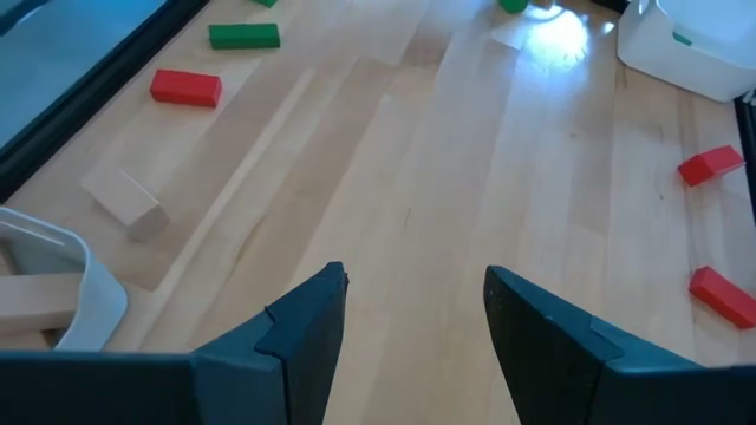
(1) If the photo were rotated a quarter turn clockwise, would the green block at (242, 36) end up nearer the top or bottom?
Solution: Top.
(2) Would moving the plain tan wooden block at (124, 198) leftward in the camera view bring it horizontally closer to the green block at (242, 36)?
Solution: No.
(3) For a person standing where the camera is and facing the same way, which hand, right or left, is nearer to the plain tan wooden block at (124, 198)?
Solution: Left.
